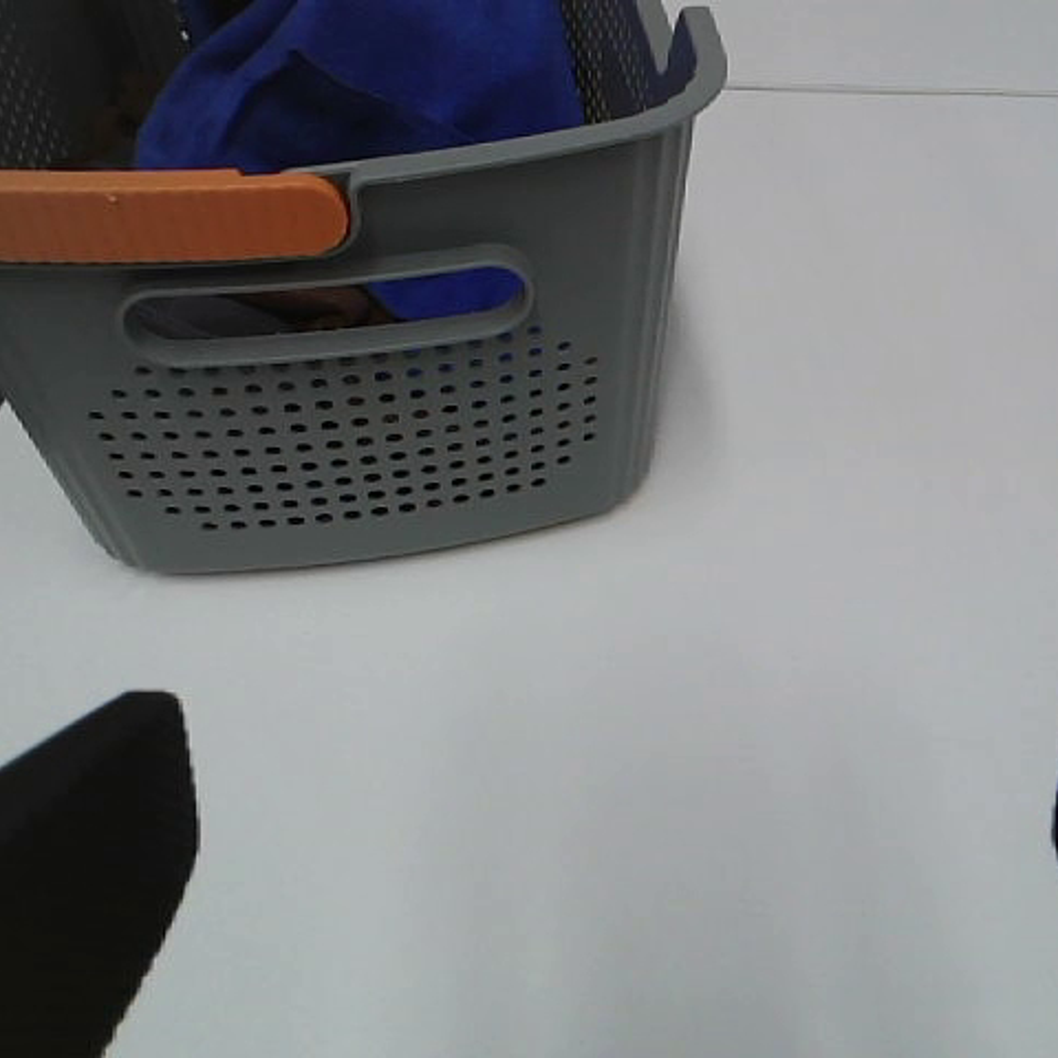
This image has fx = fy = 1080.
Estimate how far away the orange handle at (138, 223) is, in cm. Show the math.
True span ≈ 2.4 cm
Endpoints: (138, 262), (139, 171)
Span in the image = √((139 - 138)² + (262 - 171)²) = 91 px
Distance = focal length × true span / span in the image = 1080 × 2.4 / 91 = 28.5 cm
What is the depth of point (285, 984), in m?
0.340
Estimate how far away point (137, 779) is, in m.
0.106
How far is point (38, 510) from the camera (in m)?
0.461
